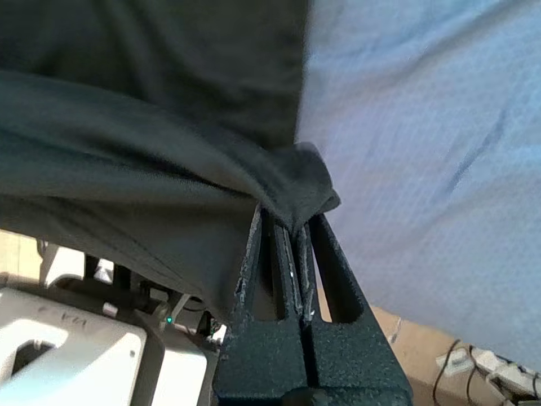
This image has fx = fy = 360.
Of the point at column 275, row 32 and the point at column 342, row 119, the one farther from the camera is the point at column 342, row 119.
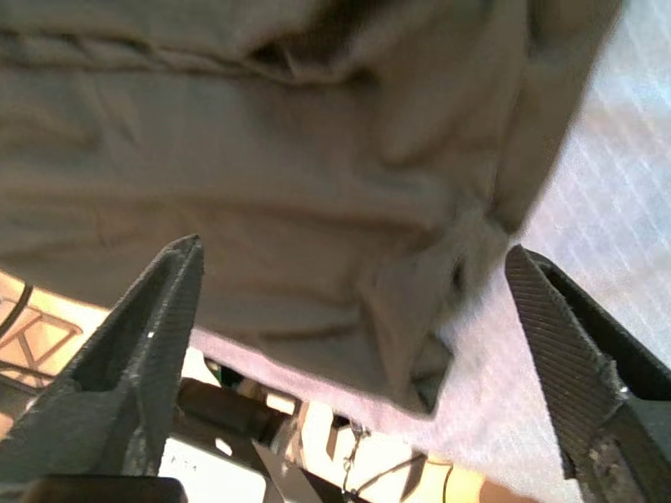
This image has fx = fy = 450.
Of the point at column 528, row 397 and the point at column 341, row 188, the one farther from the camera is the point at column 528, row 397.
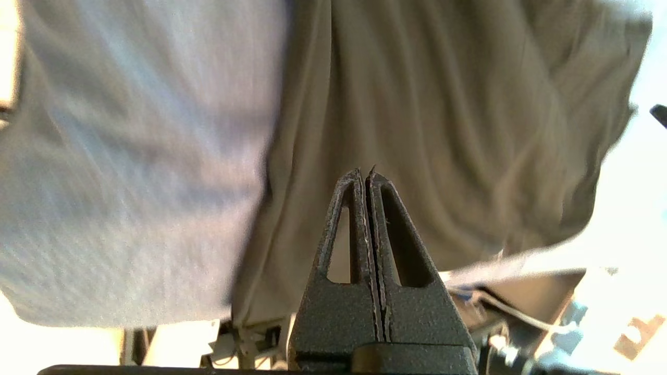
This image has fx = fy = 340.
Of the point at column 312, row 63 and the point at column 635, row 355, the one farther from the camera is the point at column 635, row 355.
